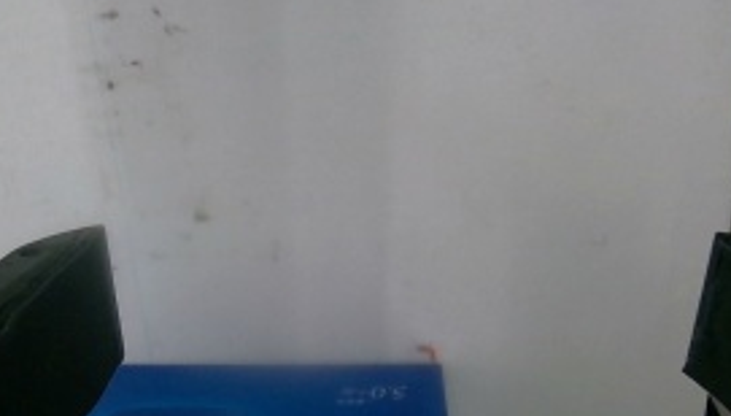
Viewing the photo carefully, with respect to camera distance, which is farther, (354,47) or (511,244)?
(511,244)

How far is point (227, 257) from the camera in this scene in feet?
0.981

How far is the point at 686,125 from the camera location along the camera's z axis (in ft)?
0.897

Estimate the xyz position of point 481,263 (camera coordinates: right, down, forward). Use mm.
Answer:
(58, 28, 294)

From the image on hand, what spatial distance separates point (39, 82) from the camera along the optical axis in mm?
279

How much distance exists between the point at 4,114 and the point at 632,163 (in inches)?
12.01

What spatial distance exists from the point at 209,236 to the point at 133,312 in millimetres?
63

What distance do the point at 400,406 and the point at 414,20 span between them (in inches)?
6.94

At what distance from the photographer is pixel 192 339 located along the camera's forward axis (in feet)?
1.024

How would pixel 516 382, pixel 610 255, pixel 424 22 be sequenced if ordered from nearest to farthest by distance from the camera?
pixel 424 22, pixel 610 255, pixel 516 382

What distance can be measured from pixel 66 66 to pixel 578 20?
238 millimetres

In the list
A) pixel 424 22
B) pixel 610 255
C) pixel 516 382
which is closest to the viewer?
pixel 424 22

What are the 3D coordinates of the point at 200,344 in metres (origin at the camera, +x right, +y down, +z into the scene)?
(-0.089, 0.074, 0.313)

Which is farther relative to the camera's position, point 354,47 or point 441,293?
point 441,293

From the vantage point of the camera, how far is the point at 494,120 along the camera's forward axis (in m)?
0.276

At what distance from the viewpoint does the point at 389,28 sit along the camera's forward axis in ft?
0.876

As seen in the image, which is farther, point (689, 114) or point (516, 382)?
point (516, 382)

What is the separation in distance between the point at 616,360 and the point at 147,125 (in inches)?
10.46

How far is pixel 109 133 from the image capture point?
0.285 meters

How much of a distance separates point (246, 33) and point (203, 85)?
3.2 cm

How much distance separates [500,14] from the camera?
264 millimetres

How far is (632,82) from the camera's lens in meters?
0.269

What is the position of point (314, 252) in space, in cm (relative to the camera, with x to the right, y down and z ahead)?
(-2.6, 2.3, 29.6)
